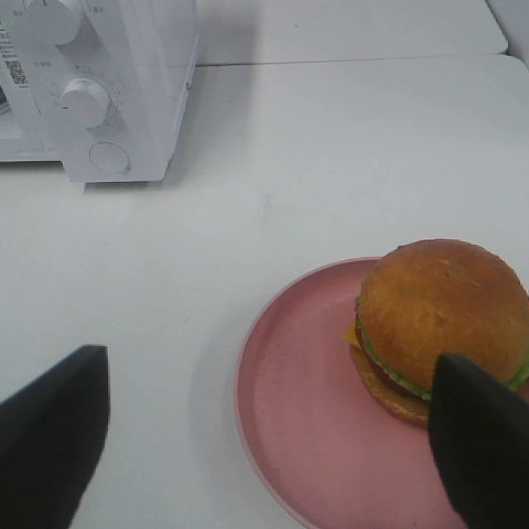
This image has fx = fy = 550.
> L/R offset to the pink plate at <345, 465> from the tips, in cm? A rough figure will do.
right 5cm
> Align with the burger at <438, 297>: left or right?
right
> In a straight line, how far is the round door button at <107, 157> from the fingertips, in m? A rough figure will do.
0.43m
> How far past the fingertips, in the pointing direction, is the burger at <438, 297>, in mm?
169mm
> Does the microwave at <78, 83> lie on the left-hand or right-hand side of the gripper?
left
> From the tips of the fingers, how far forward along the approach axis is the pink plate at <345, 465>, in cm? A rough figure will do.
16cm
